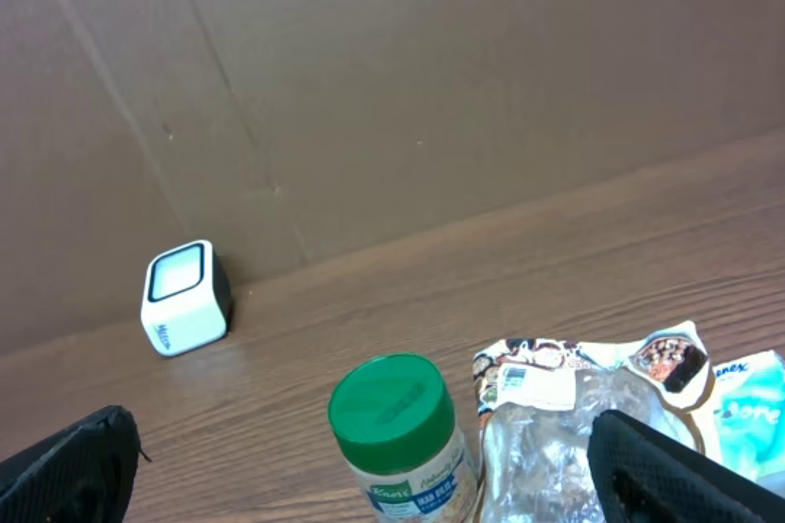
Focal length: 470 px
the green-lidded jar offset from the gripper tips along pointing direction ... 106 millimetres
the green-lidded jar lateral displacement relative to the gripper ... Right 13 millimetres
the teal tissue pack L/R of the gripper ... Right
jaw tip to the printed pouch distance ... 250 millimetres
